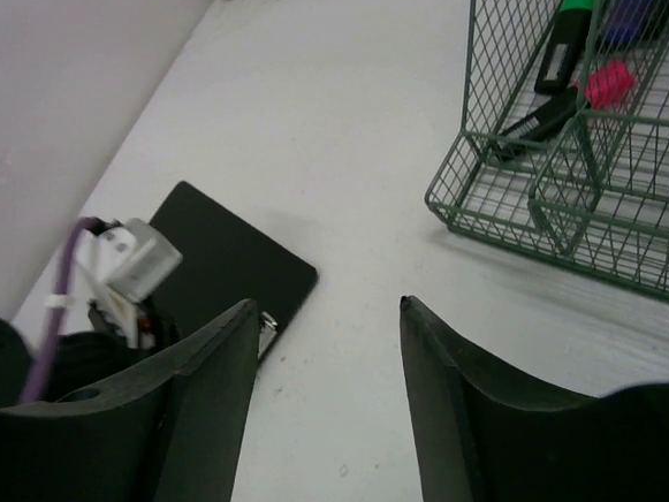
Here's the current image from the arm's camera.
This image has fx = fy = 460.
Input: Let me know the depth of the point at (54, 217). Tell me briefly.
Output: Maybe 0.735 meters.
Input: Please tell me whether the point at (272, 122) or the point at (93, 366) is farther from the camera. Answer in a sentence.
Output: The point at (272, 122) is the more distant one.
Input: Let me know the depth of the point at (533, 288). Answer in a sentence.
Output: It's 0.306 meters away.
